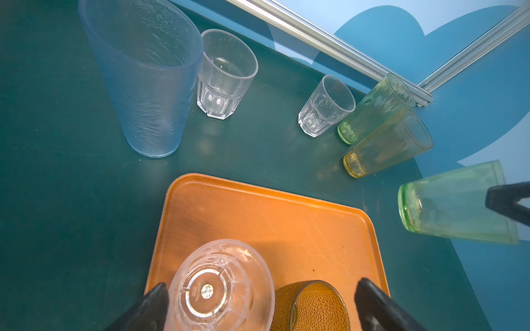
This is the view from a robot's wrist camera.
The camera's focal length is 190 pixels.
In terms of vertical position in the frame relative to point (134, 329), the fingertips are further up.
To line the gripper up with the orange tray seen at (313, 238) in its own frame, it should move 9 centimetres right and 13 centimetres down.
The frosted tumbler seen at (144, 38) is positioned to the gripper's left.
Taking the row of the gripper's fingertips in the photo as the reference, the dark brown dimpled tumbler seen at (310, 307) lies below it.
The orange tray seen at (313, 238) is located 23 centimetres from the end effector's fingertips.
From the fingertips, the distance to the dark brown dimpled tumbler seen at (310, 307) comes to 17 centimetres.
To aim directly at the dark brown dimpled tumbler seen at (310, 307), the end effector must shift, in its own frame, down.
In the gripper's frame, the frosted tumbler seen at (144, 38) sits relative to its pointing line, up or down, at 12 centimetres up.
